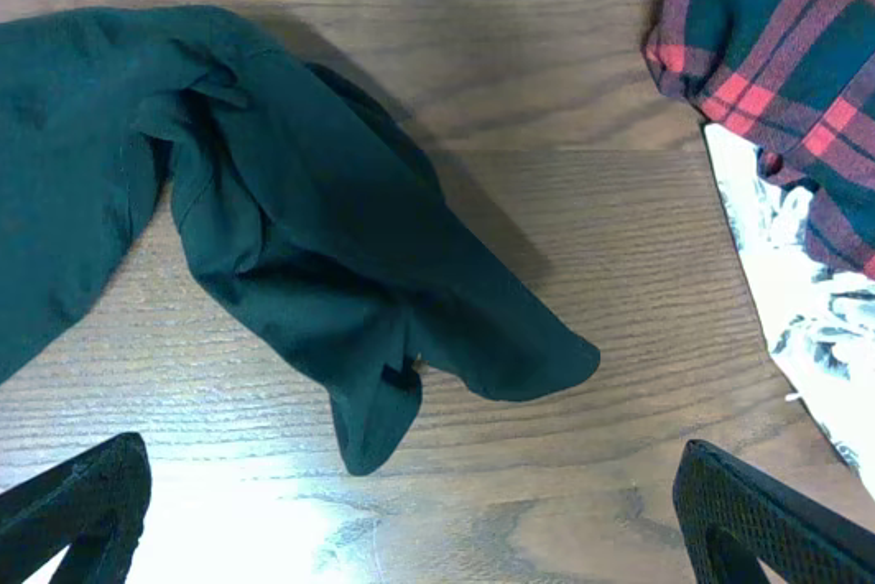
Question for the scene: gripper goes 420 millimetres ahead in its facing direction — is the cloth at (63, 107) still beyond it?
no

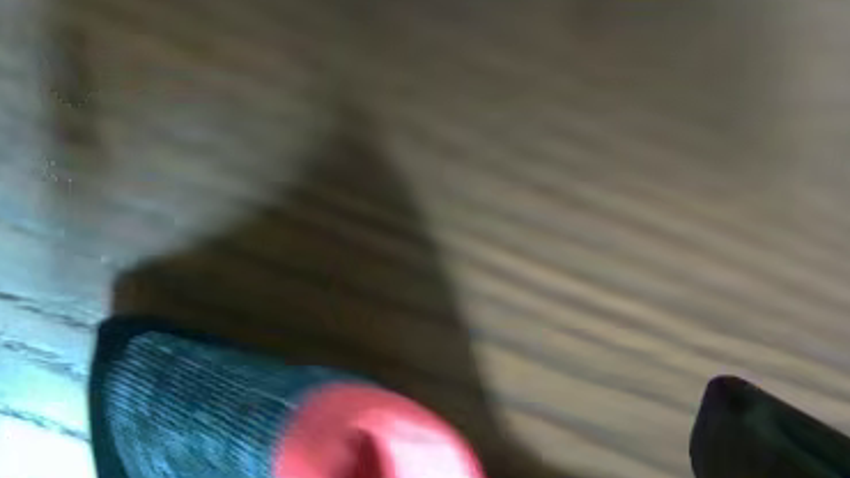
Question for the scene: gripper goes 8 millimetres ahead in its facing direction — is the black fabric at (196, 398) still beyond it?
yes

